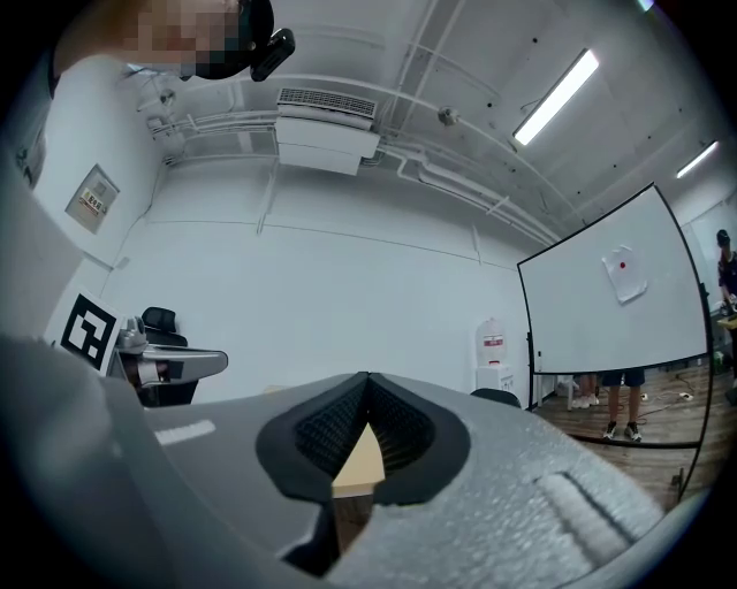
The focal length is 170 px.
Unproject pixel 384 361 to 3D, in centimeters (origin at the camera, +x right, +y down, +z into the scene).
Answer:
(10.7, 57.0, 133.5)

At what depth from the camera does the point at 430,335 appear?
4.908ft

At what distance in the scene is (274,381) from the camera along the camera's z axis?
1091mm

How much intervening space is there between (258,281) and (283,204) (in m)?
0.82

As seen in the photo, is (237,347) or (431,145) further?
(431,145)

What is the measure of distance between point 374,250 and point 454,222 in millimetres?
1215

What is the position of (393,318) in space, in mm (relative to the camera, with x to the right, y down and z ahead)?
(192, 232, 1457)

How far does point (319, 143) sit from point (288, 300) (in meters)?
1.42

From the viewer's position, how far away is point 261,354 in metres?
1.12

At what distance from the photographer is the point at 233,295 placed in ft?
3.85

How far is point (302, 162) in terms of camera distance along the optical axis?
1.43 meters

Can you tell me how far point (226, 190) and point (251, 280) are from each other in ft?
3.73

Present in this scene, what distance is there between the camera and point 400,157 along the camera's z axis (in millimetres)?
1363

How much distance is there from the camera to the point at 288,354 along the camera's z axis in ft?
3.85

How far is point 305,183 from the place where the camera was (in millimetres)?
1639

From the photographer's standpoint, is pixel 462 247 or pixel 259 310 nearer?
pixel 259 310

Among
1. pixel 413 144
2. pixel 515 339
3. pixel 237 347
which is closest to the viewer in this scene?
pixel 237 347

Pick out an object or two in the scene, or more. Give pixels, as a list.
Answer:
- table (359, 463)
